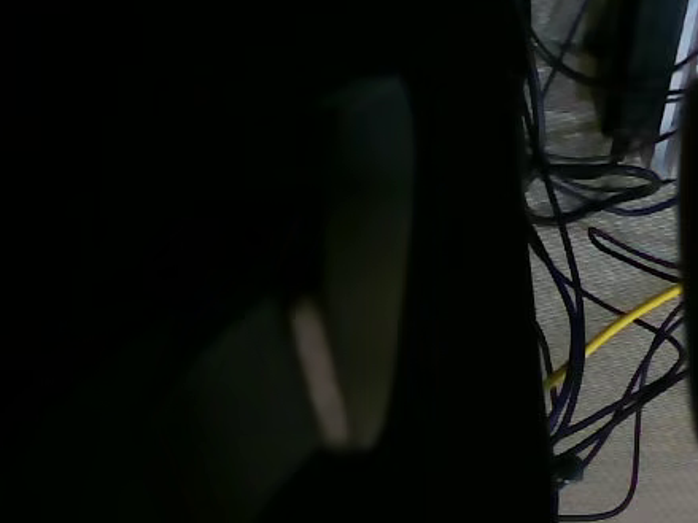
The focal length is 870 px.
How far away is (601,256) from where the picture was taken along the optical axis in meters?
0.771

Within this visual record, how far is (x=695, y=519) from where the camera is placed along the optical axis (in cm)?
119.9

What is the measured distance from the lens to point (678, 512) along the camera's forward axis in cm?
119.7

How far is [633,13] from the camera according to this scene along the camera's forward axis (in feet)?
1.937

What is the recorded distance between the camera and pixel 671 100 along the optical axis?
640mm

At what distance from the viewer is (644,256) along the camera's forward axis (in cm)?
75.7

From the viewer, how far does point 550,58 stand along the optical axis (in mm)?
669

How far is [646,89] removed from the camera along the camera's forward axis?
25.07 inches
